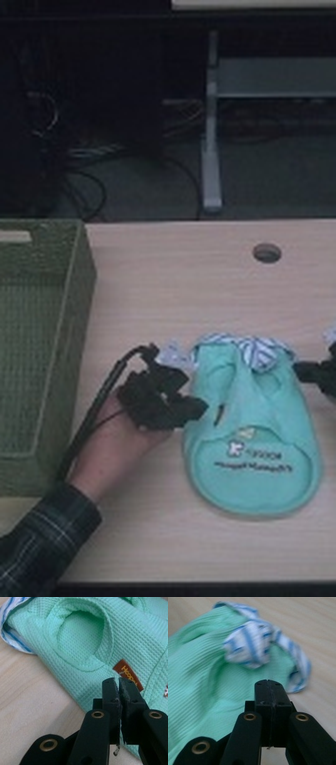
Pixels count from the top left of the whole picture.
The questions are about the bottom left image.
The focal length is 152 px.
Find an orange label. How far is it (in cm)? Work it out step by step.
Pixel: (128, 674)
Opposite edges: (117, 663), (142, 688)
Apparent span = sqrt((142 - 117)^2 + (688 - 663)^2) = 35 px
Physical span: about 2.5 cm
Distance from the camera = focal length * physical span / apparent span = 152 * 2.5 / 35 = 10.9 cm
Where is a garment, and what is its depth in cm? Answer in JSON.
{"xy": [151, 642], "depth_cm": 10.4}
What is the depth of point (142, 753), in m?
0.070
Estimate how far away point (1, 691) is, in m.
0.122
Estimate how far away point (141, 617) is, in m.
0.110
